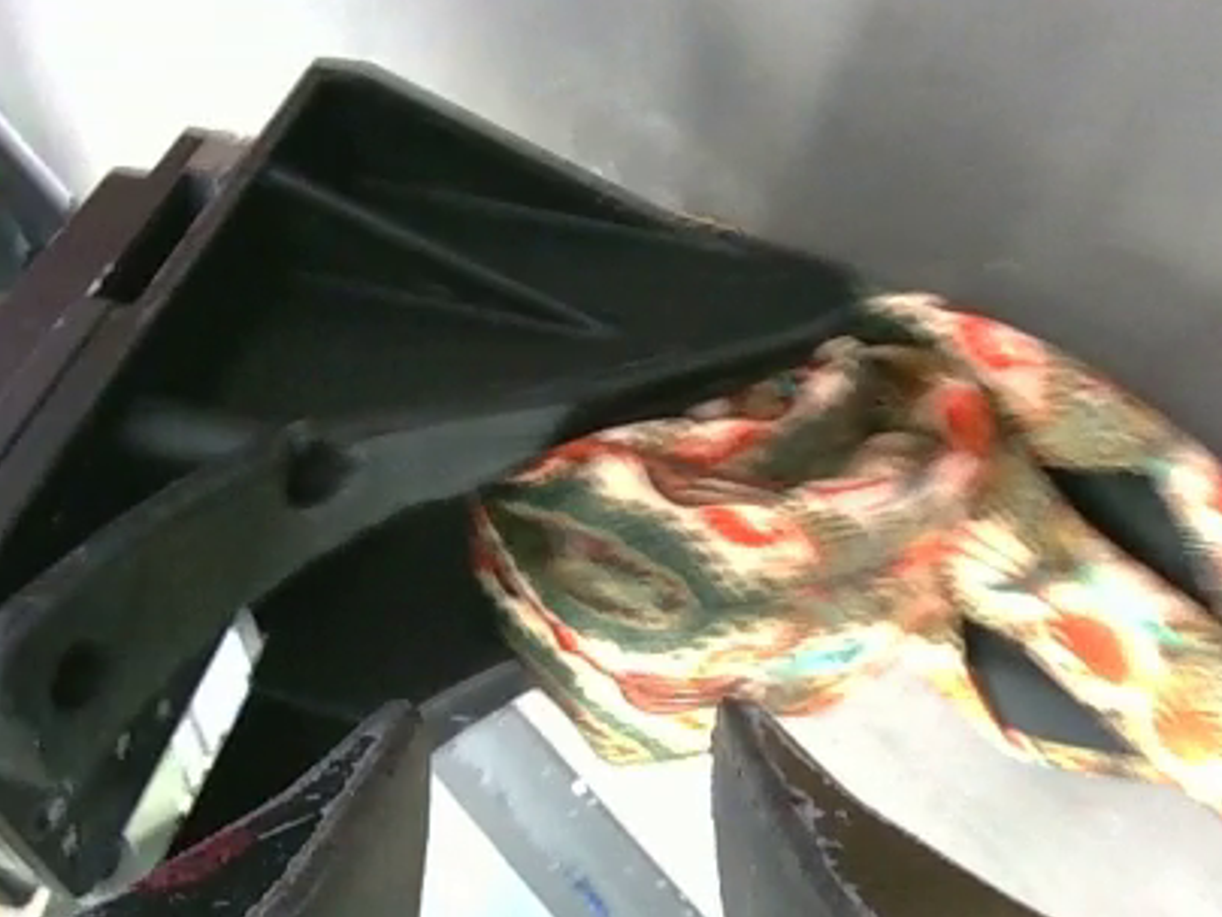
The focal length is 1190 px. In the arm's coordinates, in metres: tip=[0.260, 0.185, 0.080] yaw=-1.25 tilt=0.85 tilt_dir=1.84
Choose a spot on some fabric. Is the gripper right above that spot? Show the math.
Fabric: pixel (806, 537)
Where the gripper would land: (670, 653)
Error right in the picture ≈ 0.009 m
Error up in the picture ≈ 0.020 m
Picture right, in the arm's axes = (cos(yaw), sin(yaw)) = (cos(-1.25), sin(-1.25)) = (0.315, -0.949)
Picture up, in the arm's axes = (-sin(yaw), cos(yaw)) = (0.949, 0.315)
Move = error right × picture right + error up × picture up = 0.009 × (0.315, -0.949) + 0.020 × (0.949, 0.315) = (0.022, -0.002) m
Target = tip + move = (0.260, 0.185) + (0.022, -0.002) = (0.282, 0.183) m
Length of the move = √(0.022² + (-0.002)²) = 0.022 m
Lined up (within 0.02 m)? 0.022 ≥ 0.02, so no
